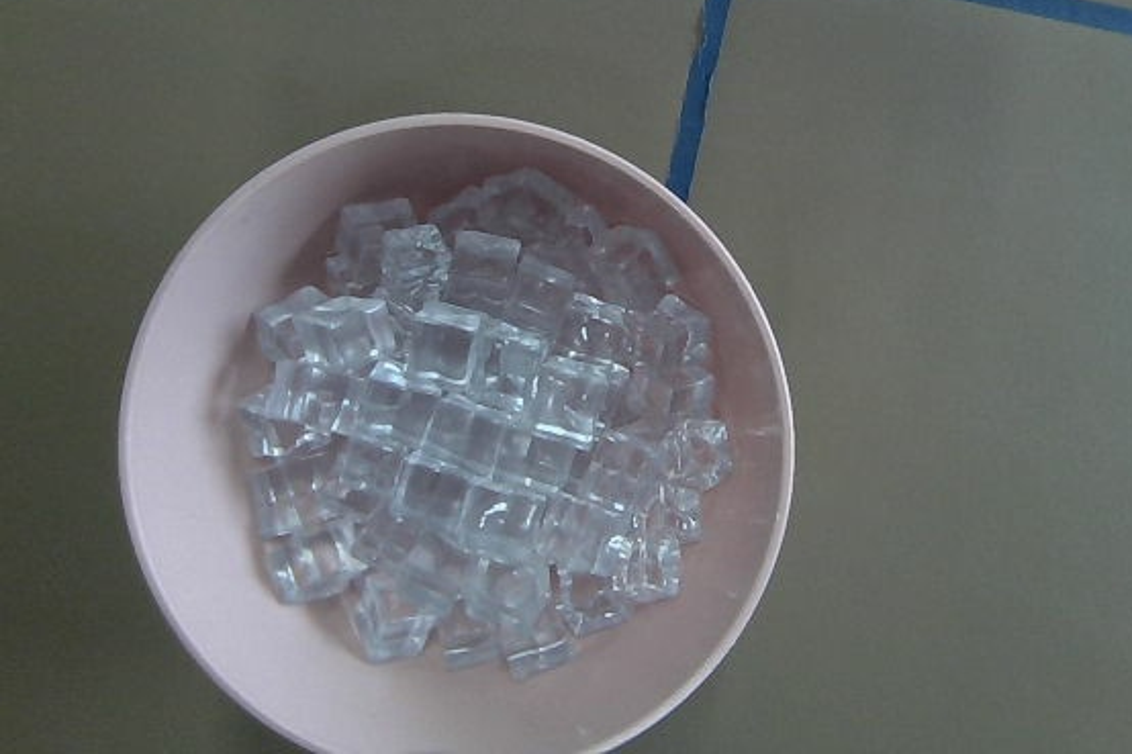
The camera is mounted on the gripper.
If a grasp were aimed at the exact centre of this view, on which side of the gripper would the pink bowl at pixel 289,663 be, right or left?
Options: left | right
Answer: left
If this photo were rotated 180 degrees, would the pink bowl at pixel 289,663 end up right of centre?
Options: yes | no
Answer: yes
